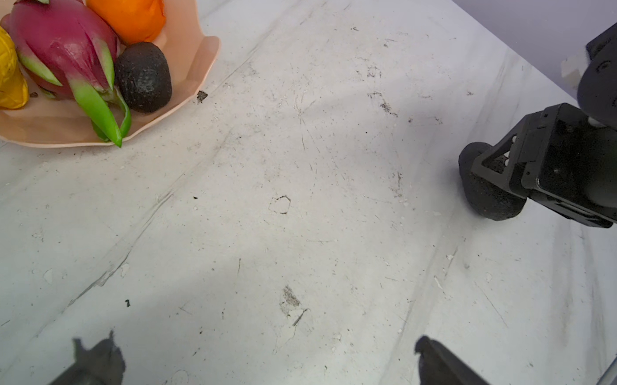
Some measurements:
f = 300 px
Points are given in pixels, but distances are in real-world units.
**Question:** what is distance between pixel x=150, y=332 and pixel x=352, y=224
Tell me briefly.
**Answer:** The distance is about 20.2 centimeters.

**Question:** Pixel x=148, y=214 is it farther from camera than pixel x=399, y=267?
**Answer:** no

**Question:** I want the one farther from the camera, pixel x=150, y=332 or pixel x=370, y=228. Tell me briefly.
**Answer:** Pixel x=370, y=228 is farther.

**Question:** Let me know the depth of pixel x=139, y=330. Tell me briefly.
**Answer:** It's 21.5 centimeters away.

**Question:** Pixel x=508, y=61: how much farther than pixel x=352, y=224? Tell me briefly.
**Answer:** The gap is 25.5 centimeters.

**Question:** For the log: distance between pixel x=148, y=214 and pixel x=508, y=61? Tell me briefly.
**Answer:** 62.8 centimeters

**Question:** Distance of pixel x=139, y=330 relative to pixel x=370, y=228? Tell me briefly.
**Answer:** Somewhere around 22.5 centimeters.

